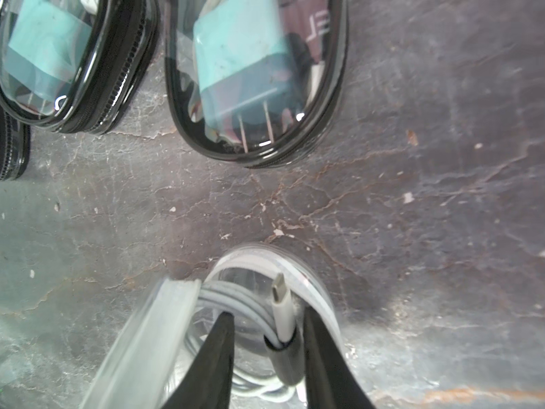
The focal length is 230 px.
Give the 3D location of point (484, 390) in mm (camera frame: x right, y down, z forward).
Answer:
(95, 78, 107)

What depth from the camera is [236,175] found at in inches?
5.18

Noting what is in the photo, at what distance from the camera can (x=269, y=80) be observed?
86mm

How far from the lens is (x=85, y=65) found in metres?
0.12

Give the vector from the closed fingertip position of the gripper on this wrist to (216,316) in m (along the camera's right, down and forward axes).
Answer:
(-0.027, 0.005, 0.021)

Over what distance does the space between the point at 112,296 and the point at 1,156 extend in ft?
0.44

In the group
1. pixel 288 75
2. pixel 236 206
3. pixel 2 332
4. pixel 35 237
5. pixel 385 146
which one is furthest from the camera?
pixel 2 332

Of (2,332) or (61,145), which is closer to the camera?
(61,145)

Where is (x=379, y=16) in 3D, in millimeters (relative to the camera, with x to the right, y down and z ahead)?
(48, -78, 102)

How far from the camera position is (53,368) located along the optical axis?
0.21m

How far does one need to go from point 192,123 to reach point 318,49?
5.9cm

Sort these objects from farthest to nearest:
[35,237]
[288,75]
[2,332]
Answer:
[2,332] → [35,237] → [288,75]

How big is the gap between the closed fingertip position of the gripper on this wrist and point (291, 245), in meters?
0.04

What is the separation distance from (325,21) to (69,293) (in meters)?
0.26

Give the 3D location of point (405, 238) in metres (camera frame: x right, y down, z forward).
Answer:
(0.062, 0.015, 0.110)

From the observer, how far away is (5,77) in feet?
0.42

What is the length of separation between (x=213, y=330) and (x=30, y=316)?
0.25 metres

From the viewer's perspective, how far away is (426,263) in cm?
10.8

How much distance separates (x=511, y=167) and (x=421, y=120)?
0.125 feet

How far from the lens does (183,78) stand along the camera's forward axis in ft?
0.33

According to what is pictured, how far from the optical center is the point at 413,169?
0.345ft

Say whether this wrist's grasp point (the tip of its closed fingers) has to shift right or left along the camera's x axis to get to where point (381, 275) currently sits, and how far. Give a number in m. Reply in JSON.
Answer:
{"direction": "right", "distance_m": 0.056}

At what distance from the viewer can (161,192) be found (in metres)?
0.15

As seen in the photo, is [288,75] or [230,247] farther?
[230,247]

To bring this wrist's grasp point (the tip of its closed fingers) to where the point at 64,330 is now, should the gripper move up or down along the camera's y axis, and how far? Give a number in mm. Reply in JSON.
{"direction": "down", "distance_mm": 55}

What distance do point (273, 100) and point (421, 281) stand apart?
0.10 meters

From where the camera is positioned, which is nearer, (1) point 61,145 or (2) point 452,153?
(2) point 452,153
